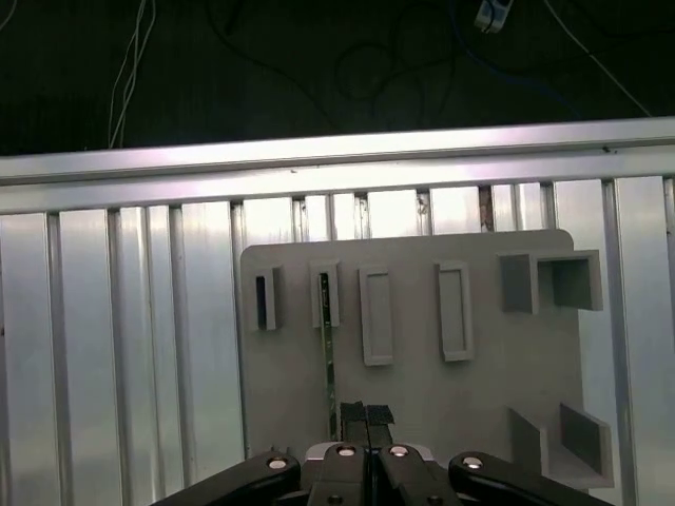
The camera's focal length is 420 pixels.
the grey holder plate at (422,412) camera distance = 25.6 cm
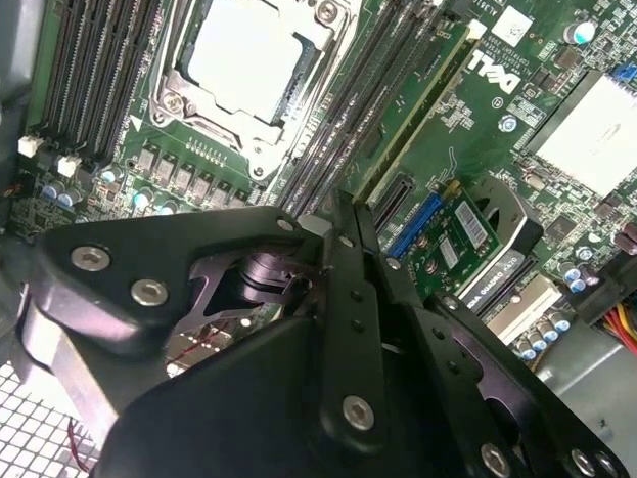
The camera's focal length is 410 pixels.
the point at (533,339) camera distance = 24.6 cm
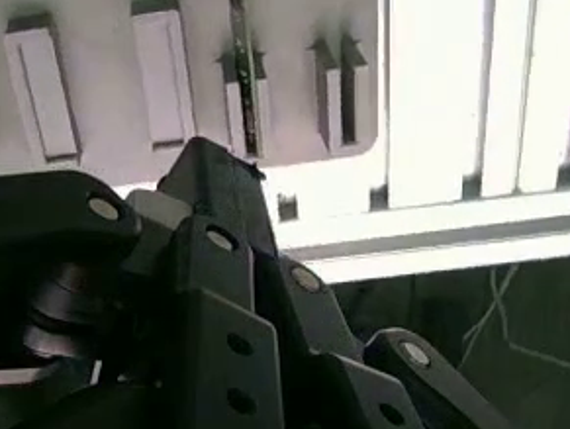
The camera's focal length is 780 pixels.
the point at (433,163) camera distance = 34.3 cm
